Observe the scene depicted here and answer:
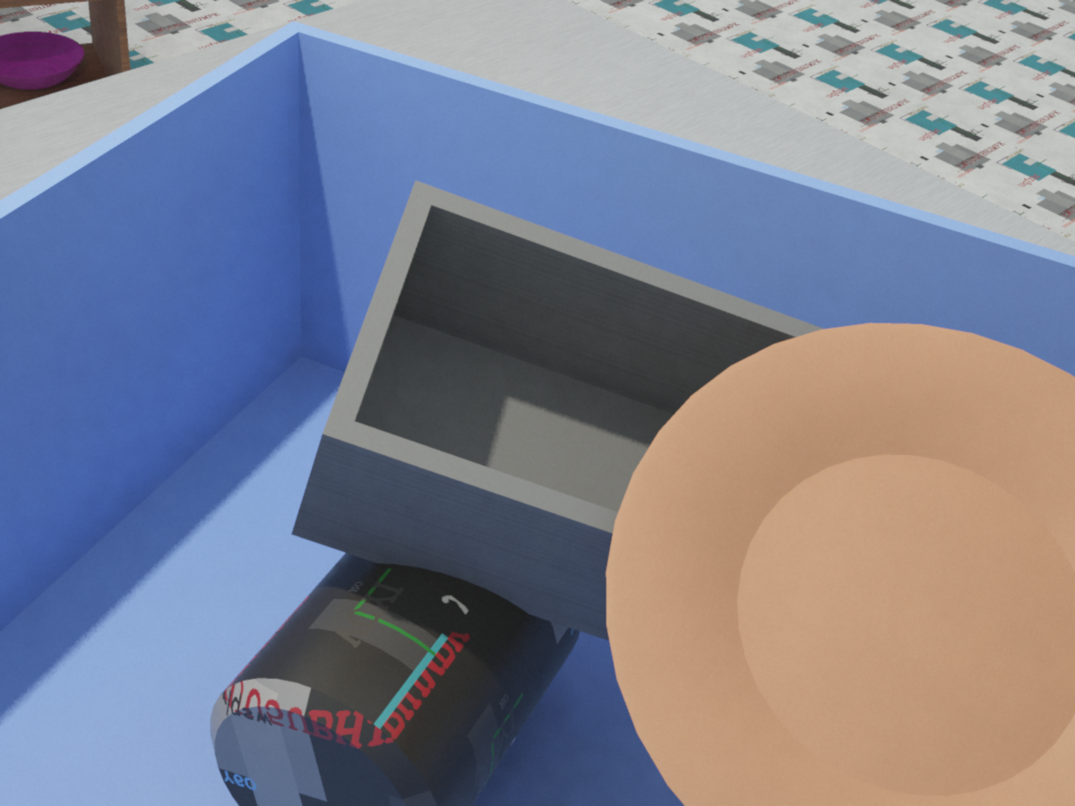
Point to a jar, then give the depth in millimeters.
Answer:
(384,692), 460 millimeters

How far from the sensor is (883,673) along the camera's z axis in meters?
0.442

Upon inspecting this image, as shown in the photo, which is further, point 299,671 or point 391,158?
point 391,158

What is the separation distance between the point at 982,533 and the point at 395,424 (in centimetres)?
20.0

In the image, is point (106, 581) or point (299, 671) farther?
point (106, 581)

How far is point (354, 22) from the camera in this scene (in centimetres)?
103.7

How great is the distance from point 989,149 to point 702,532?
7.456ft

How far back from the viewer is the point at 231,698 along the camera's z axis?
47.3 centimetres

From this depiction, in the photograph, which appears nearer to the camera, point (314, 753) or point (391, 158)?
point (314, 753)

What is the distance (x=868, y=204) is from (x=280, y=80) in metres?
0.246

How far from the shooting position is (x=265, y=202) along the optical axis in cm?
64.9

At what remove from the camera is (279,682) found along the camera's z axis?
1.511 feet

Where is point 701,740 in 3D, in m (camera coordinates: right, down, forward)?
(0.046, 0.094, 0.423)

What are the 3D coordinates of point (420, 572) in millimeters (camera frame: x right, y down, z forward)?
(-38, 56, 498)

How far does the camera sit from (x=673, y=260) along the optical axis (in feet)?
1.985

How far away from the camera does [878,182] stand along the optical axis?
92.4 centimetres

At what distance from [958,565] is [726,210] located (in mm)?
184

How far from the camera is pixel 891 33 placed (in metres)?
2.905
